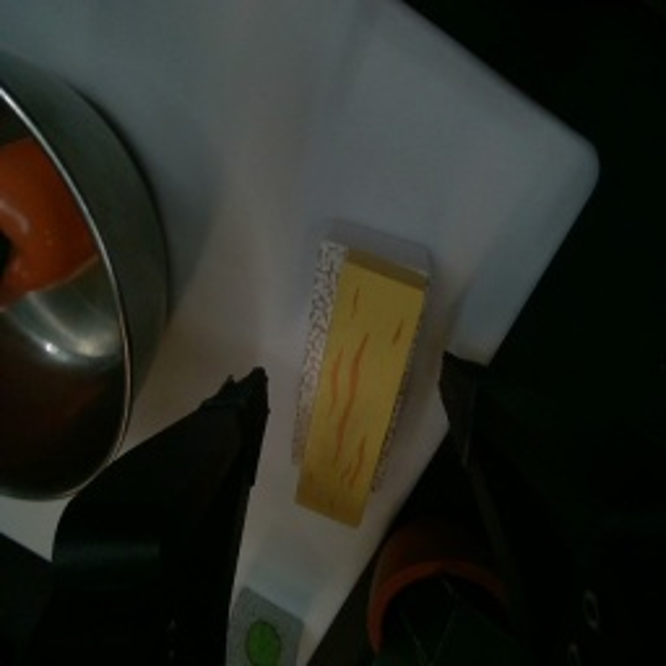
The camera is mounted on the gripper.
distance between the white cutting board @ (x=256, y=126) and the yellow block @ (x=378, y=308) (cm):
6.8
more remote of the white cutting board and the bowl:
bowl
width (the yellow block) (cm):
2.5
